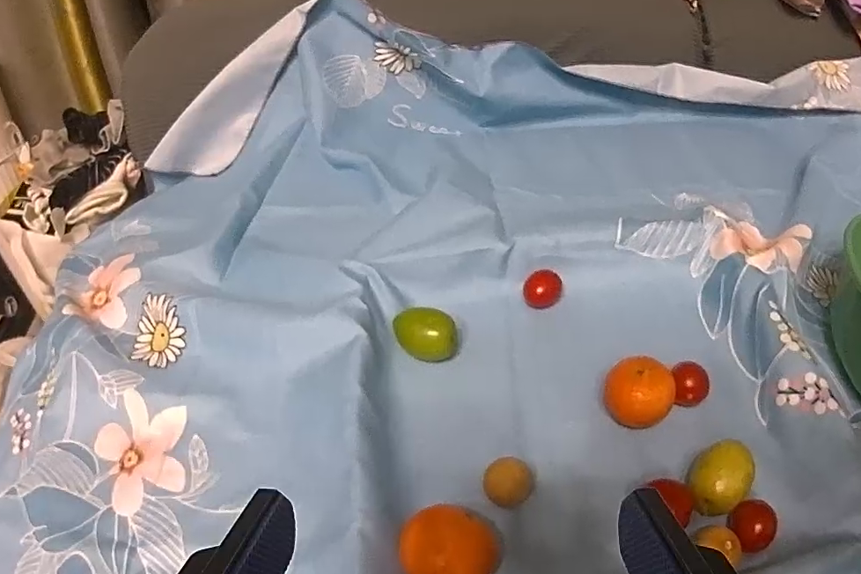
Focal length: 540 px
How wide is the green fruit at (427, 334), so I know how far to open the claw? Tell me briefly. The green fruit at (427, 334): about 4.0 centimeters.
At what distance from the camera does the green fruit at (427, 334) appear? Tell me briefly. 33.9 centimeters from the camera.
